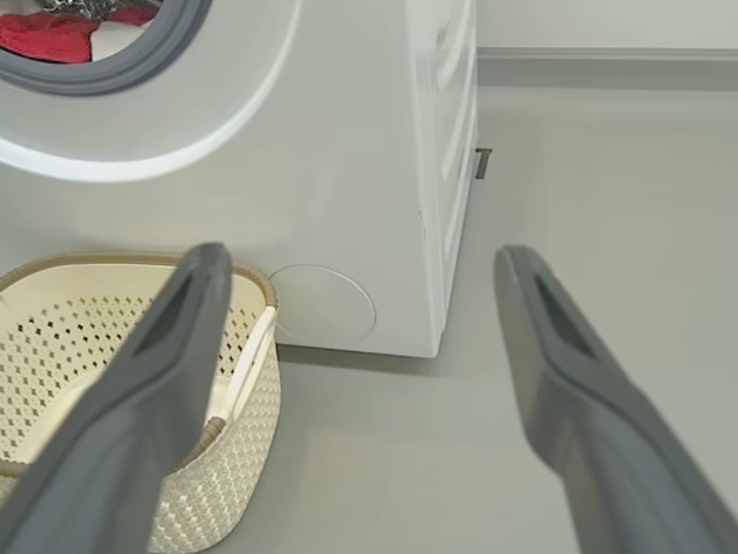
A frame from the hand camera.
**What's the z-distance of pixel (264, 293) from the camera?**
Approx. 582 mm.

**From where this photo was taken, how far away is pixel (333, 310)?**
Approx. 634 mm.

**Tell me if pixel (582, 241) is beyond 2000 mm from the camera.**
No.

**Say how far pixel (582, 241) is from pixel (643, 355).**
Approx. 191 mm.

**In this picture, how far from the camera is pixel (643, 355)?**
Approx. 655 mm.

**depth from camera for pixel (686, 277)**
Approx. 739 mm.

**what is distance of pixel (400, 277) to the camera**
Approx. 593 mm.

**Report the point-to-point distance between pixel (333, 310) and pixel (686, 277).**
Approx. 390 mm.

